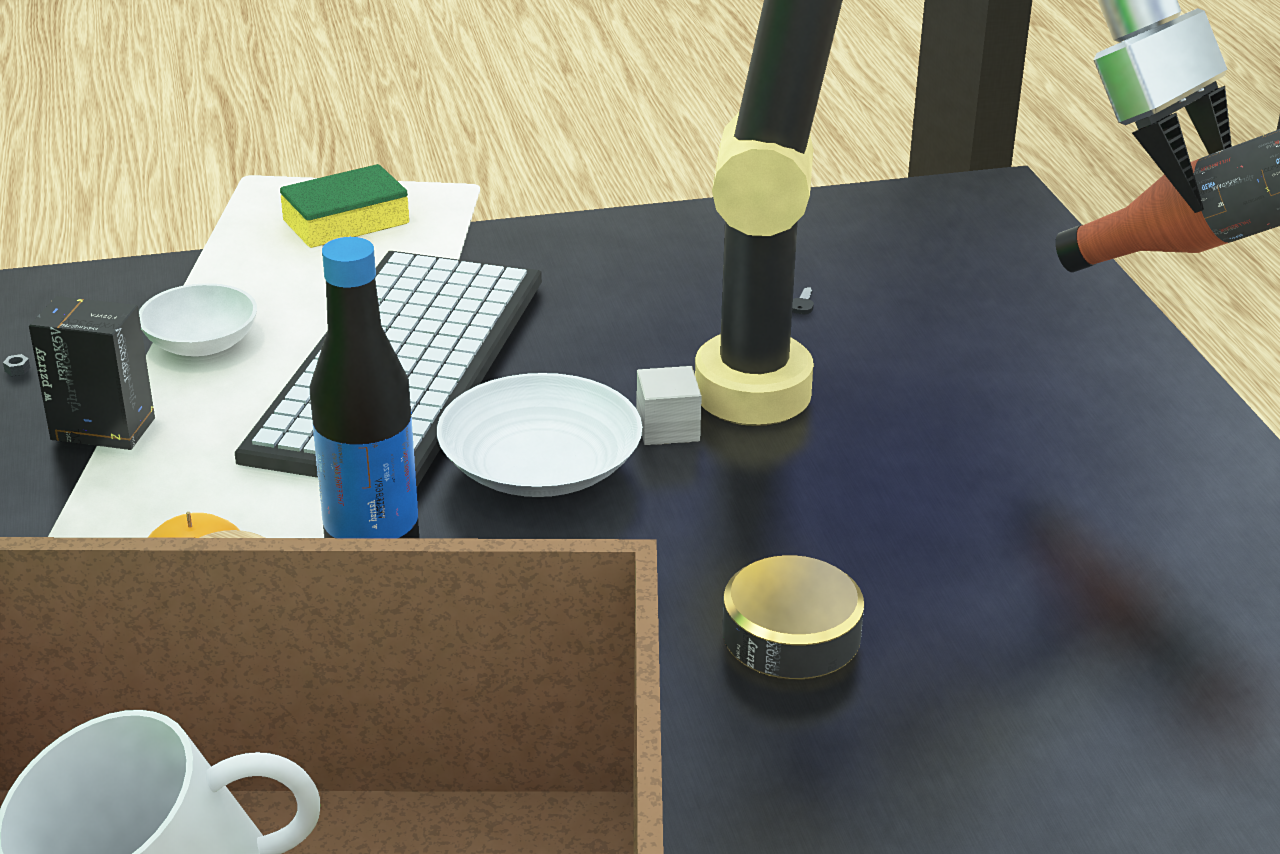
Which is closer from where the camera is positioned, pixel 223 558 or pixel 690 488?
pixel 223 558

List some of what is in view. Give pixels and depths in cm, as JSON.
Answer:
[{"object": "can", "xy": [792, 617], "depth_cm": 115.8}, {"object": "bottle", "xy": [1172, 223], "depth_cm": 129.3}]

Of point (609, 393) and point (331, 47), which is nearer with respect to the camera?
point (609, 393)

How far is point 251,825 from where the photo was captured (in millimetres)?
866

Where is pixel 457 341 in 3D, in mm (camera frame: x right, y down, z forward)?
(-137, -64, 1456)

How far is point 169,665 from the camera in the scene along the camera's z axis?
102.7 centimetres

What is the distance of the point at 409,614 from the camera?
1009 mm

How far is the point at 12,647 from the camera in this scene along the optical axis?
102.0cm

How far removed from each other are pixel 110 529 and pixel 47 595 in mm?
283

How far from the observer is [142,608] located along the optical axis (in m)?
1.006

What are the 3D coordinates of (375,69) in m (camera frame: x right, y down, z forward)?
(-0.514, -0.695, 3.773)

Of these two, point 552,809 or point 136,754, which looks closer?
point 136,754

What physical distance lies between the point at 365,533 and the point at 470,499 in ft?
0.433

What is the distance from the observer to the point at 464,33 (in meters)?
3.929

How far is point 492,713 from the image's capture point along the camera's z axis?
1047 mm

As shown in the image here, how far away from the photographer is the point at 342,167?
11.195ft

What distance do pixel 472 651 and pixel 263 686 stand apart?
0.377 feet

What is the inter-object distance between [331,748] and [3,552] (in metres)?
0.205
